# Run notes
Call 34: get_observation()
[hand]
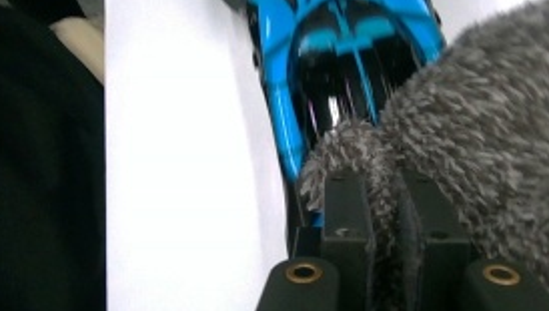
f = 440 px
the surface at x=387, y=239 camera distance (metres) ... 0.087
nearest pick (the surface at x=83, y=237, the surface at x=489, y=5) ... surface at x=489, y=5
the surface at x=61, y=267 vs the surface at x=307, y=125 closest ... surface at x=307, y=125
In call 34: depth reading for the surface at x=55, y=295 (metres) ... 0.242
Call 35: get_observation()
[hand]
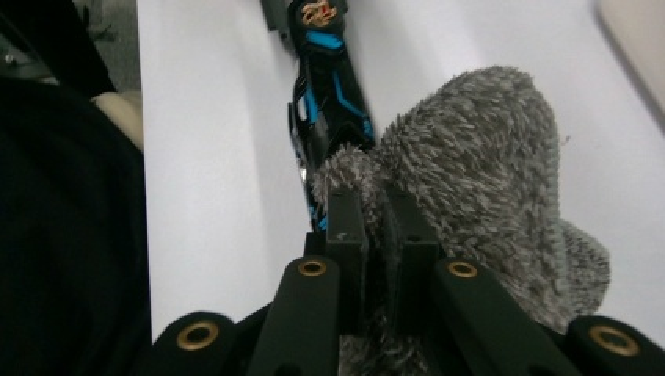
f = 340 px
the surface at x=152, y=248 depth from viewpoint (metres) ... 0.189
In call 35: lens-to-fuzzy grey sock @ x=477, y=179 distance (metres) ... 0.111
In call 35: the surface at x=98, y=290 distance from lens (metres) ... 0.251
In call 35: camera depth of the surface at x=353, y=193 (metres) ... 0.098
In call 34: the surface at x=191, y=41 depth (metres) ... 0.195
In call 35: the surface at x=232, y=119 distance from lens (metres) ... 0.221
